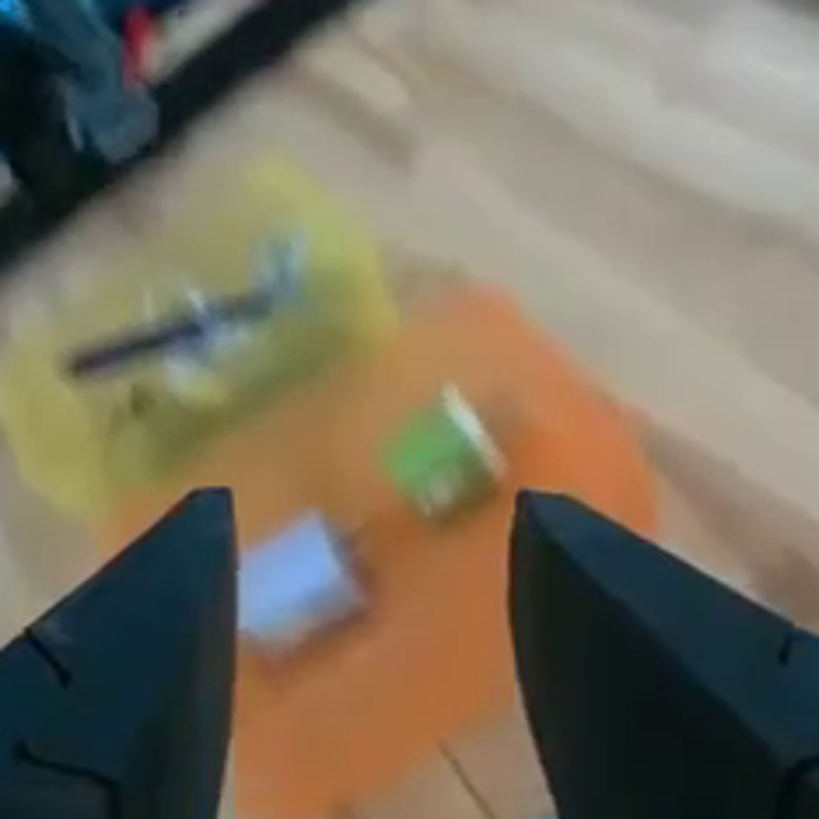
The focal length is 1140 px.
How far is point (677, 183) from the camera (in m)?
0.52
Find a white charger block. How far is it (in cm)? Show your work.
Pixel: (295, 582)
Opposite edges: (265, 543), (314, 632)
Apparent size = sqrt((314 - 265)^2 + (632 - 543)^2) = 102 px
True size ≈ 3.9 cm
Depth = focal length * true size / apparent size = 1140 * 3.9 / 102 = 43.6 cm
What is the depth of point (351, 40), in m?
0.77
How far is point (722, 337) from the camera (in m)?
0.45
